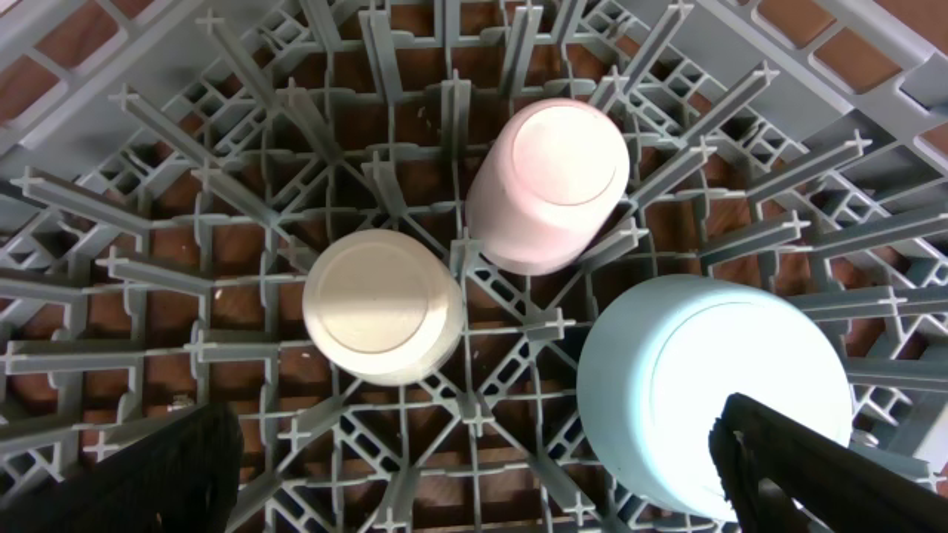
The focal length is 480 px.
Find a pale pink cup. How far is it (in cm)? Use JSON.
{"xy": [547, 187], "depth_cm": 20.1}
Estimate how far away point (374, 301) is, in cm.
18.8
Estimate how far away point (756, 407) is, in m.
0.085
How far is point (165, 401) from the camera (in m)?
0.278
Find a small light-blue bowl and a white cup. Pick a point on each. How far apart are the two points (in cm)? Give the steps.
Small light-blue bowl: at (711, 393), depth ≈ 19.6 cm
White cup: at (376, 308), depth ≈ 18.8 cm
Offset across the image ≈ 14.0 cm
Depth offset = 19.6 − 18.8 = 0.8 cm
Distance = √(offset across the image² + depth offset²) = √(14.0² + 0.8²) = 14.0 cm
